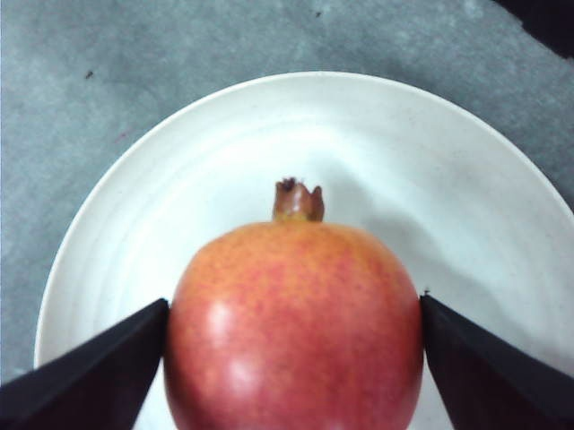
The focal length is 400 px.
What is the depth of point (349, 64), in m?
0.180
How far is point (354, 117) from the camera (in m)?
0.161
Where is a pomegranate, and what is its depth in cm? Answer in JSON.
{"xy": [293, 324], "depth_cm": 9.1}
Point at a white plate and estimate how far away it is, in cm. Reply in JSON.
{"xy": [409, 169], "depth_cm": 16.5}
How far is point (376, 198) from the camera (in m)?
0.166
